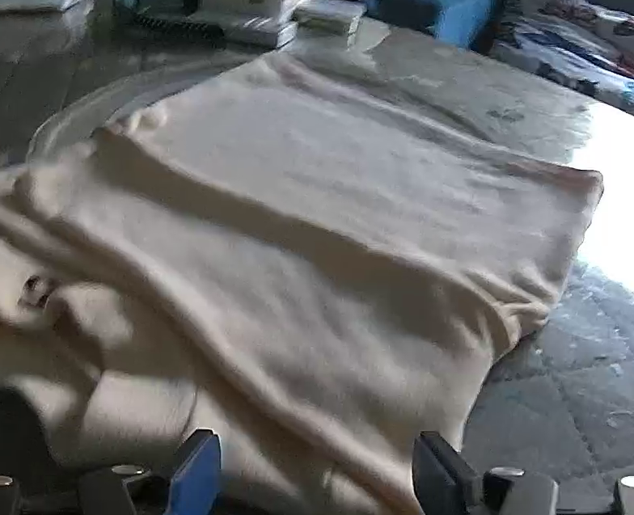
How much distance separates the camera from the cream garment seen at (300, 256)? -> 10.7 inches
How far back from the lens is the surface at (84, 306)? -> 8.2 inches
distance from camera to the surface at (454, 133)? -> 16.7 inches
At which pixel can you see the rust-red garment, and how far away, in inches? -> Not visible
